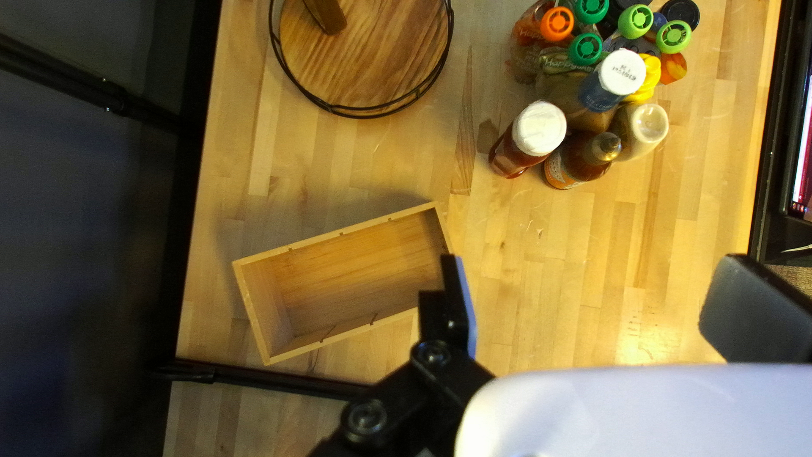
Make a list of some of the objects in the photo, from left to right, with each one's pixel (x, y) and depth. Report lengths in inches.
wooden box: [300, 297]; 24.2 in
round wooden tray: [388, 53]; 23.5 in
clear bottle: [540, 128]; 18.3 in
orange capped bottle: [545, 27]; 18.2 in
clear bottle: [583, 157]; 18.9 in
clear bottle: [640, 128]; 18.7 in

